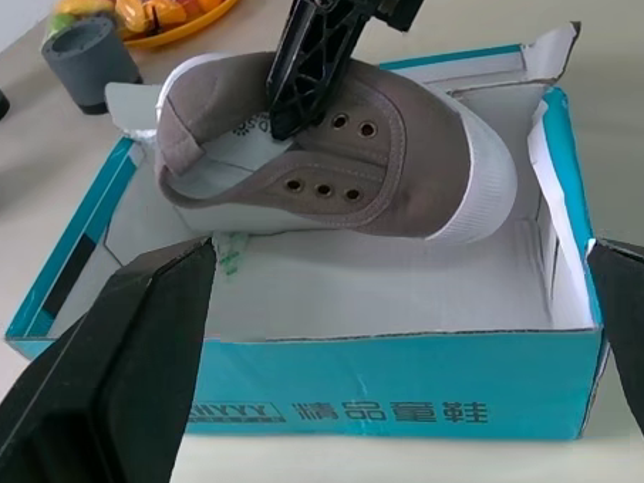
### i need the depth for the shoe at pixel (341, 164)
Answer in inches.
9.1 in

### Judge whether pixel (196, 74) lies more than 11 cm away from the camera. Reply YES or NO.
YES

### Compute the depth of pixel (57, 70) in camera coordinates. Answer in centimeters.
46.1 cm

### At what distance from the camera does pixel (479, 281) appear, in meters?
0.270 m

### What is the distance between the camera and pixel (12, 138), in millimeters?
503 mm

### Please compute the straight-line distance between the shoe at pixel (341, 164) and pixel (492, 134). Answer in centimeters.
6.6 cm

